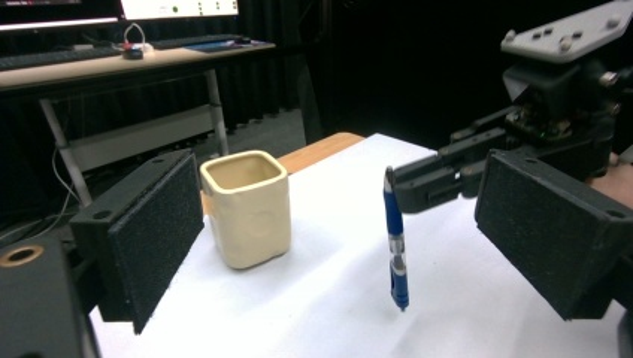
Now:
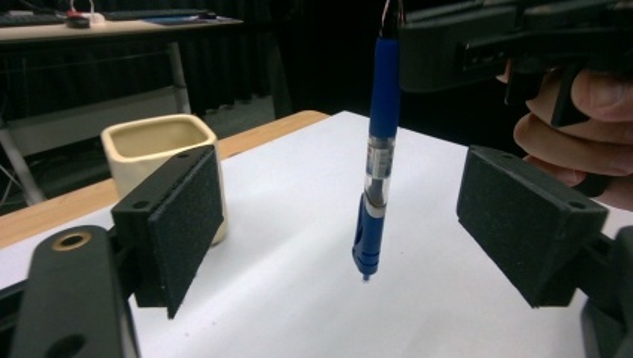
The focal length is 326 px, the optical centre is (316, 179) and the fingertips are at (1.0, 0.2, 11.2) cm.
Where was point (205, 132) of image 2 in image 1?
[277, 166]
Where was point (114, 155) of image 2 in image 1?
[215, 187]
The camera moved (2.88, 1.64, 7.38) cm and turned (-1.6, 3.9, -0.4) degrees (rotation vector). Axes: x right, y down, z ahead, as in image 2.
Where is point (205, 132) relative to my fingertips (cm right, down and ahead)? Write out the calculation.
Same point in image 1: (277, 166)
Lens distortion: small
With the camera's turn undone = (277, 166) rotated by (1.6, -3.9, 0.4) degrees = (254, 156)
Shift in x = 254 - 205 = 49 px
Pixels from centre = 254 - 316 = -62 px
Depth = (focal length * move right - pixels from centre * move ahead) / shift = (326 * 2.88 - (-62) * 7.38) / 49 = (938.88 - (-457.56)) / 49 = 1396.44 / 49 = 28.5 cm
Right of the camera = (x - centre x) * depth / focal length = (205 - 316) * 28.5 / 326 = -9.7 cm
Down from the camera = (y - centre y) * depth / focal length = (132 - 179) * 28.5 / 326 = -4.1 cm
From the fingertips = (right, down, depth) - fingertips = (-9.7, -4.1, 28.5) - (1.0, 0.2, 11.2) = (-10.7, -4.3, 17.3) cm
If I closed now, would that point be between the fingertips? no
